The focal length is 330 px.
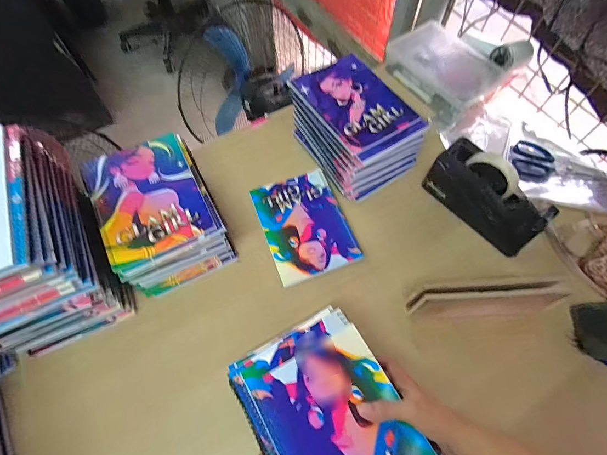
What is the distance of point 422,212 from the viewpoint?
62.1 cm

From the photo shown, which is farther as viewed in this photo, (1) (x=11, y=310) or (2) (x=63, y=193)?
(2) (x=63, y=193)

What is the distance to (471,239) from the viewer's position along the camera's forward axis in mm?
592

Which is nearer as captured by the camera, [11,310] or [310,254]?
[11,310]

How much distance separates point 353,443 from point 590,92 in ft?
2.61

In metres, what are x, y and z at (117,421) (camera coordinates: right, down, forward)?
(-0.274, 0.286, 0.492)

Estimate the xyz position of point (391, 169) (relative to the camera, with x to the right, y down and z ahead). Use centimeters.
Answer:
(16.4, -10.8, 62.0)

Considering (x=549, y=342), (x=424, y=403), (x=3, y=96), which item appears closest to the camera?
(x=424, y=403)

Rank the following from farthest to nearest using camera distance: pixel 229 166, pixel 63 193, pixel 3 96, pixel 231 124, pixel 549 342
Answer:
pixel 3 96 → pixel 231 124 → pixel 229 166 → pixel 549 342 → pixel 63 193

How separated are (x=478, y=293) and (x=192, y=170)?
0.45 m

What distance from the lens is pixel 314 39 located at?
142.3cm

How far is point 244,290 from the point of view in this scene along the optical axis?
1.845ft

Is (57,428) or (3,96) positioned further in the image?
(3,96)

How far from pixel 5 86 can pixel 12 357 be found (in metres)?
1.81

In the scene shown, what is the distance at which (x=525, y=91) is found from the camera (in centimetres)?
78.0

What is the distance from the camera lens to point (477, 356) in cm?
51.8

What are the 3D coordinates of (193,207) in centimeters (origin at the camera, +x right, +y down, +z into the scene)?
(-16.2, -2.9, 49.1)

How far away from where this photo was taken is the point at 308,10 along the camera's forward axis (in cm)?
132.5

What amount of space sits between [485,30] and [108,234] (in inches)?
36.38

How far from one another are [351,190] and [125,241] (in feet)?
1.24

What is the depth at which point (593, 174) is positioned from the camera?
68.0 cm

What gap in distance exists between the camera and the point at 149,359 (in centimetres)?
52.2

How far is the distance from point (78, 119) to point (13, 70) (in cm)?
33.2
